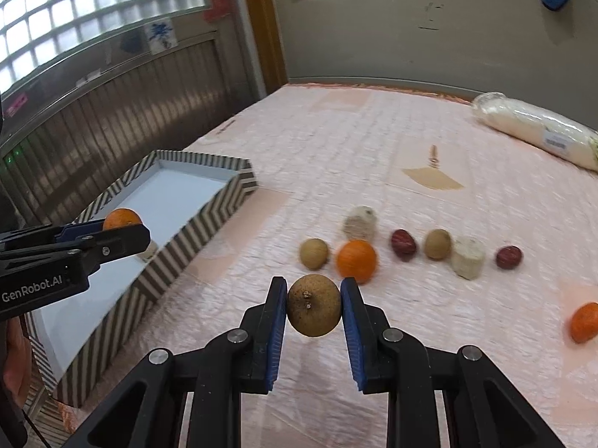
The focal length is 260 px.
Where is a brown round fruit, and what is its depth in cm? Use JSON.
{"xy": [314, 311], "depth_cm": 10.8}
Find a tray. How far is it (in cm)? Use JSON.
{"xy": [204, 228], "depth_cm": 24.4}
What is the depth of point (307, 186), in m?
0.30
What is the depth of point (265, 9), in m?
0.61
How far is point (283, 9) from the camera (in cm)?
62.7
